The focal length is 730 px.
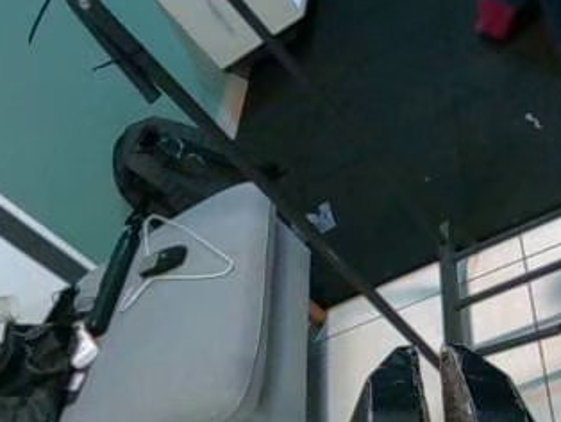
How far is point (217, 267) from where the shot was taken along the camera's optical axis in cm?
118.0

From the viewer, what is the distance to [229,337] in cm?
105.1

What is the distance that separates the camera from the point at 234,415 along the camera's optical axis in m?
0.99

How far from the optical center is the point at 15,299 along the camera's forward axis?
1277 mm

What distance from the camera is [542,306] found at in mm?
1119

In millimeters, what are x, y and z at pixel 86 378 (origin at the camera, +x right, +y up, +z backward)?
(-319, -279, -1225)

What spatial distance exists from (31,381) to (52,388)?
0.04m

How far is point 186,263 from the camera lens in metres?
1.25

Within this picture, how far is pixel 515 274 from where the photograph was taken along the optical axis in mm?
1186

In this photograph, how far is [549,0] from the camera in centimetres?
63.9

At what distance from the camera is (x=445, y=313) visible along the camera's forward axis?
1.08m

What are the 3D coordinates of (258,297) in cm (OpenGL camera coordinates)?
(-3.3, -13.3, -110.9)

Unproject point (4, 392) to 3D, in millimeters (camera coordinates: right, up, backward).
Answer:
(-441, -294, -1200)
